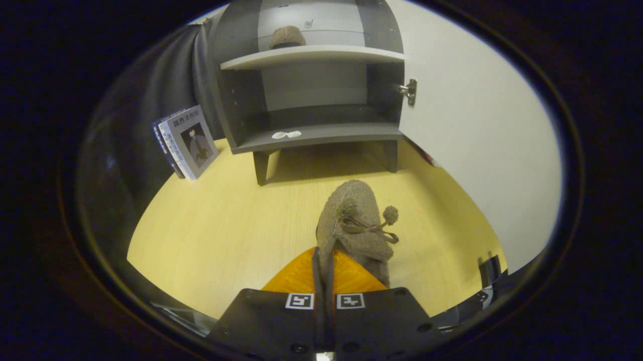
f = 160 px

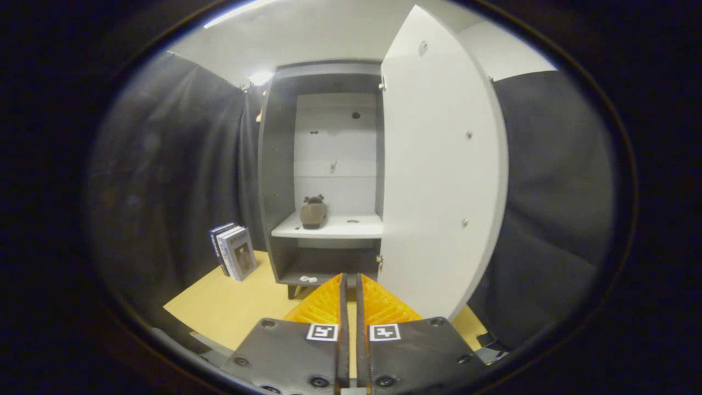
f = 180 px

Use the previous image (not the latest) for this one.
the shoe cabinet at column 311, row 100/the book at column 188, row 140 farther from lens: shoe cabinet
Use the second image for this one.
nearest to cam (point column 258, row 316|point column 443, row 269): point column 443, row 269
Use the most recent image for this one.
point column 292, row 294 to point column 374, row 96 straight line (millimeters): 1010
